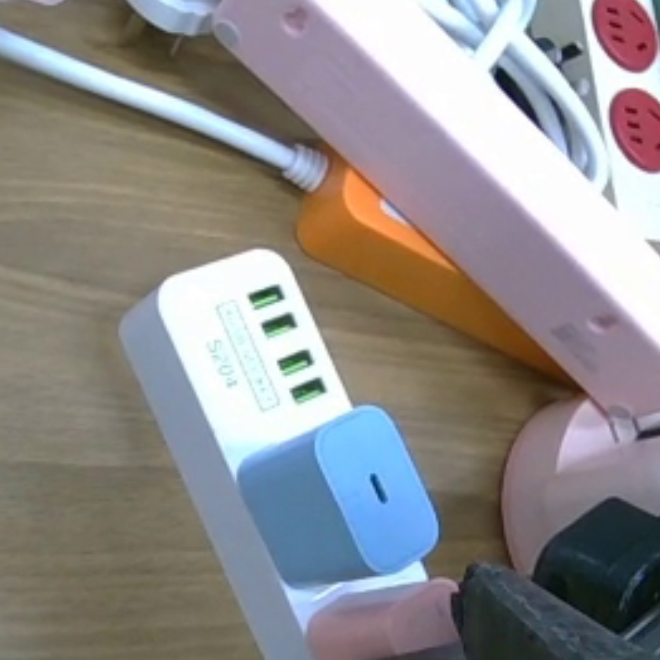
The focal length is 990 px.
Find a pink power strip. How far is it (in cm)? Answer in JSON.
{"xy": [447, 109], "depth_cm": 28.7}
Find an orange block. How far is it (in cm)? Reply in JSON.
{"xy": [409, 273], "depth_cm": 34.2}
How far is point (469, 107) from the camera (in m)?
0.29
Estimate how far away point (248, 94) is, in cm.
34.7
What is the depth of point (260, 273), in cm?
29.9
